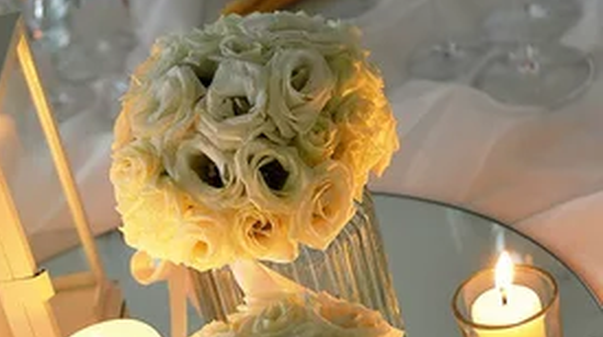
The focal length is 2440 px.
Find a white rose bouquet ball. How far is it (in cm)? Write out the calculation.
Pixel: (248, 138)
Edge pixels: (121, 215), (373, 66)
Apparent size = √((373 − 121)² + (215 − 66)²) = 293 px
Physical size ≈ 14.0 cm
Distance from the camera = focal length × physical size / apparent size = 2440 × 14.0 / 293 = 116.6 cm
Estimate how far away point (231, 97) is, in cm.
115.6
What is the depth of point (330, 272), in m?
1.27
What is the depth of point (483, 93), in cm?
153.7
